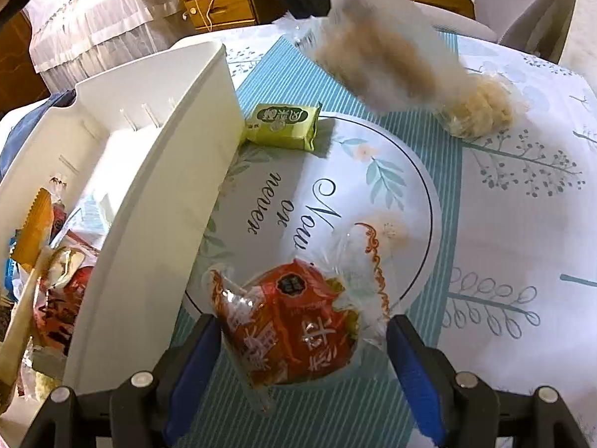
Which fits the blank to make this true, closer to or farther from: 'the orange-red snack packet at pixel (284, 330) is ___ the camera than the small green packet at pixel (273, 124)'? closer to
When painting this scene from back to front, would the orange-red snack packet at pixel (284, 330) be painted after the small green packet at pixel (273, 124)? yes
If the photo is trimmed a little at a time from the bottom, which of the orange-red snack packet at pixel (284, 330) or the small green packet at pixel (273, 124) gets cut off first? the orange-red snack packet
